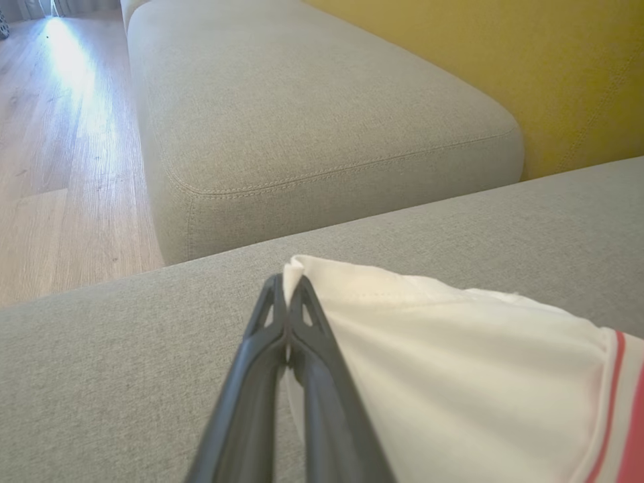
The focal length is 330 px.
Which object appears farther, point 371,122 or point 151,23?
point 151,23

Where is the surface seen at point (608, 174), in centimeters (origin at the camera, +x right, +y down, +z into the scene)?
(31.0, -7.2, 38.2)

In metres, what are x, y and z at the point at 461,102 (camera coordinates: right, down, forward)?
(0.210, -0.211, 0.527)

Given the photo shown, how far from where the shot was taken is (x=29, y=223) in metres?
0.755

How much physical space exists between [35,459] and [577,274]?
1.137ft

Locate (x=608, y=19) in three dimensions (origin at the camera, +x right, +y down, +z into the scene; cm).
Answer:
(36.9, -28.7, 44.9)

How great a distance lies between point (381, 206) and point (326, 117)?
0.458 ft

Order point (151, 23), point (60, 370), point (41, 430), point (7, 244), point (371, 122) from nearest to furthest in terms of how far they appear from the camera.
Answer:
point (41, 430)
point (60, 370)
point (371, 122)
point (7, 244)
point (151, 23)

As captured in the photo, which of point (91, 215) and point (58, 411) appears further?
point (91, 215)

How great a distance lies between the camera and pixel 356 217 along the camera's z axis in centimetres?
42.8

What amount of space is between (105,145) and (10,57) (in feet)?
4.679

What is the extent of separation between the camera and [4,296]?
0.600 meters

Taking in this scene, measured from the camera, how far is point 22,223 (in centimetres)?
75.6

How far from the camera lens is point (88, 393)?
163mm

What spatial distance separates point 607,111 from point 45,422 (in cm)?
71.4

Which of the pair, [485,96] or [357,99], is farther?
[485,96]

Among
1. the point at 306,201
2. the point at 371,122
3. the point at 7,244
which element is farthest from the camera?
the point at 7,244

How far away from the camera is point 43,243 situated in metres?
0.712

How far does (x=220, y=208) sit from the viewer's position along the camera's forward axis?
36.2 centimetres

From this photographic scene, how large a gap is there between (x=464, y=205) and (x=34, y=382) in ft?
1.169

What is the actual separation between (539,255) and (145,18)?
105.5cm

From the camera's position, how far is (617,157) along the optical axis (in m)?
0.561

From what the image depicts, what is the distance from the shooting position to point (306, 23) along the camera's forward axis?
0.781 meters
